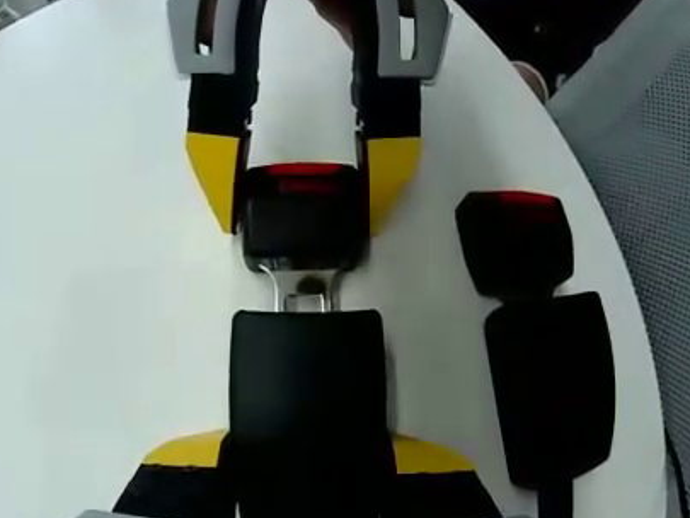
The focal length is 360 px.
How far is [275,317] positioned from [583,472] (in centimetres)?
14.6

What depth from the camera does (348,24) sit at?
133 mm

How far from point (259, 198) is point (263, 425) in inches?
3.62

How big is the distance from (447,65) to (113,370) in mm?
298

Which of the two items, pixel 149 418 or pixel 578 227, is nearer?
pixel 149 418

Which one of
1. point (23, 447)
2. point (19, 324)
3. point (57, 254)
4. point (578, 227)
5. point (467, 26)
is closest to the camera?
point (23, 447)

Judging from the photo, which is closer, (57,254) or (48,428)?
(48,428)

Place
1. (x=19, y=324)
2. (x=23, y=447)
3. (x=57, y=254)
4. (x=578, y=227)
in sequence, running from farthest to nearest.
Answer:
(x=578, y=227) → (x=57, y=254) → (x=19, y=324) → (x=23, y=447)

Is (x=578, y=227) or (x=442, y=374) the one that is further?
(x=578, y=227)

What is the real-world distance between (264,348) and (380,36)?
0.115 metres

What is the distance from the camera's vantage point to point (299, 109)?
0.210 meters

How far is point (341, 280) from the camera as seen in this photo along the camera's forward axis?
15.8 centimetres

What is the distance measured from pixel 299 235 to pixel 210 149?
0.051m

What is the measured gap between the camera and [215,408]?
12.8 centimetres

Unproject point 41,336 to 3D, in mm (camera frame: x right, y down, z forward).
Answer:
(-147, 39, 129)

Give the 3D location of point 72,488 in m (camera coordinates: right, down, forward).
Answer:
(-0.115, 0.102, 0.101)

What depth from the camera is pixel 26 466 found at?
9.9 cm

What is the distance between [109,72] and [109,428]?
272mm

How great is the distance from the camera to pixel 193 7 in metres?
0.100

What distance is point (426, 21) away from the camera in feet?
0.359

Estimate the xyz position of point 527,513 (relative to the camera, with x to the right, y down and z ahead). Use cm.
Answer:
(8.4, 11.0, 11.6)

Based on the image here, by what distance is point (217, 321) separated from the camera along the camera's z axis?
5.68 inches

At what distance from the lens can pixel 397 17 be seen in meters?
0.109
